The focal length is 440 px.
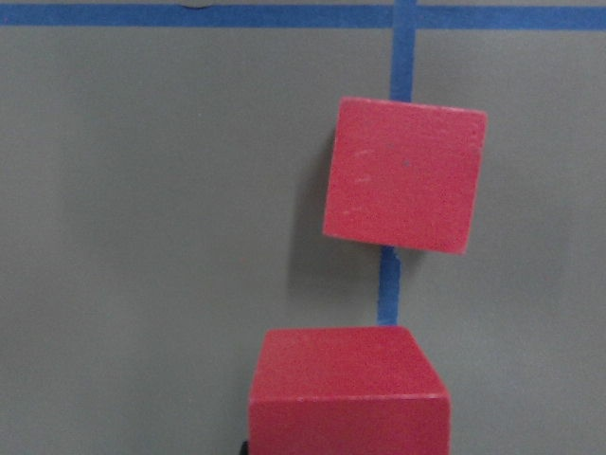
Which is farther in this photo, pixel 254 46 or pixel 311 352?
pixel 254 46

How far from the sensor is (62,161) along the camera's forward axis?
0.22 meters

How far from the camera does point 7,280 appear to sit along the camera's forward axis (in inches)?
8.91

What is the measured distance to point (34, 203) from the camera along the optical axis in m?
0.22

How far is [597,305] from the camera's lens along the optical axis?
199mm

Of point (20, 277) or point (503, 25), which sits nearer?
point (503, 25)

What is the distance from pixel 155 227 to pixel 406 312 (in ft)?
0.42

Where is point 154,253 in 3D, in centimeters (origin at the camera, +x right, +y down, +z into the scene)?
(-7.4, 1.4, 21.7)

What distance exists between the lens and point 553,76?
7.52 inches

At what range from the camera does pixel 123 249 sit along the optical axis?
0.717 feet

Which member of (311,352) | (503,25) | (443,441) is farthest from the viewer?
(503,25)

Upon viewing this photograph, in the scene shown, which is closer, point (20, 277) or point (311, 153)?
point (311, 153)

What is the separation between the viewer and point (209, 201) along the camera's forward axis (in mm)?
212

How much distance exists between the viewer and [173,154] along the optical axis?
211mm

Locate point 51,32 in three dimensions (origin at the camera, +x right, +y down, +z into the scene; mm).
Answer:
(-122, -94, 211)

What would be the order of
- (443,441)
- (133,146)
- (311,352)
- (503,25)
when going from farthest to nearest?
1. (133,146)
2. (503,25)
3. (311,352)
4. (443,441)

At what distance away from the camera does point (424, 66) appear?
19.6 cm

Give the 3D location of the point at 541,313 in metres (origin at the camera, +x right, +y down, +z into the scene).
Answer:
(0.110, 0.040, 0.202)

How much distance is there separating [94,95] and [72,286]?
3.80 inches

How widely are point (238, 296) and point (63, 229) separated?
0.311 feet

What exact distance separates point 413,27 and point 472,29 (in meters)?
0.03

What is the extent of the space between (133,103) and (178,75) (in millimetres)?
26
